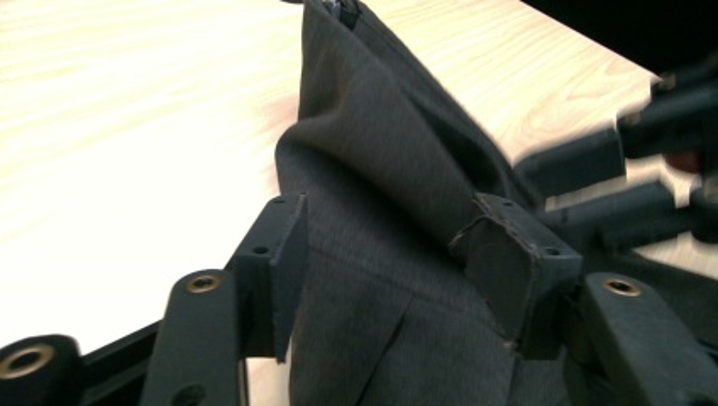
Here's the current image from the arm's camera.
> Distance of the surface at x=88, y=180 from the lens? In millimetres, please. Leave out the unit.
195
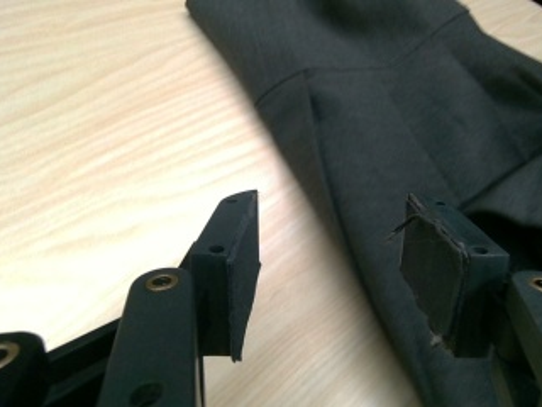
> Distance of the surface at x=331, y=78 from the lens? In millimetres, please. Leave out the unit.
233
